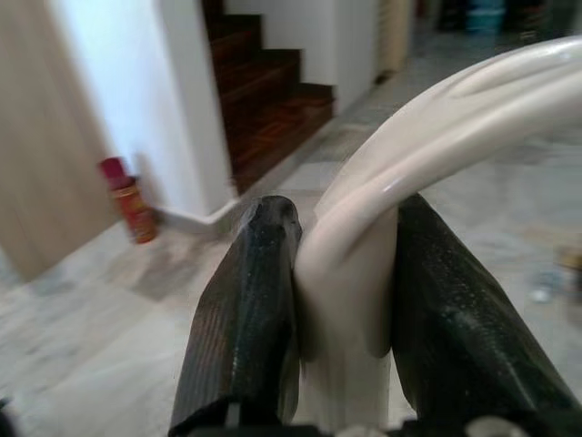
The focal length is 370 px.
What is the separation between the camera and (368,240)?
61 mm

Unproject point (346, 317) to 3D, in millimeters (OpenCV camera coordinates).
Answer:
(10, 18, 67)

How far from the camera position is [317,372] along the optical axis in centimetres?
7.7

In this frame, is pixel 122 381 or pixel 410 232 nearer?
pixel 410 232

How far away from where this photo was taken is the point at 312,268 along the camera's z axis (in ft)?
0.206

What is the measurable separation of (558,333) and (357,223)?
3.452 ft

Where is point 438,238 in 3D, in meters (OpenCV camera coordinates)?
(0.026, 0.004, 0.065)

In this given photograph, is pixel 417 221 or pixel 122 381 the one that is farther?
pixel 122 381

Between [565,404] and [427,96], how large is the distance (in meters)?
0.052

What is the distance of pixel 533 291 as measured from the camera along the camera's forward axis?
0.961 m

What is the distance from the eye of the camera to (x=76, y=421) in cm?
83.1

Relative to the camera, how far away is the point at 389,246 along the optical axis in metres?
0.063

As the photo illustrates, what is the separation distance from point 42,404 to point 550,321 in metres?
1.218

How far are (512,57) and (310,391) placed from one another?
0.076 m

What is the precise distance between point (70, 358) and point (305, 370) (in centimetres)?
107.6

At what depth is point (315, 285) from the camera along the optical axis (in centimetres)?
6.4

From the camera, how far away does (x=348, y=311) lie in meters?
0.067

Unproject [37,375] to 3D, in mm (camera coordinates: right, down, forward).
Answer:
(-619, 391, 910)

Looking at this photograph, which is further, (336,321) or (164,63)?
(164,63)

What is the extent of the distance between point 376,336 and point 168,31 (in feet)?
3.340

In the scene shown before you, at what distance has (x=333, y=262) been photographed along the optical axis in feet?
0.201
